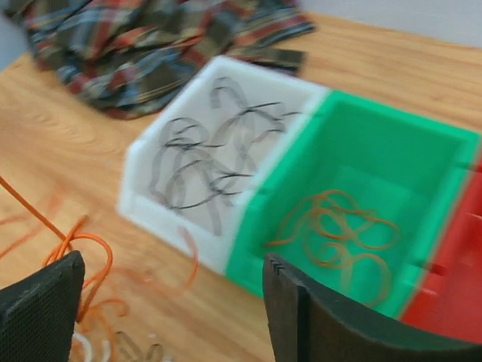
If you cut the photo in half but wanted to keep the part of the plaid cloth at (125, 48), which half would you keep, right or left?
Answer: left
Suppose the plaid cloth at (125, 48) moved straight down the image without any sideways drift. Would it end up in the left half of the frame?
Answer: yes
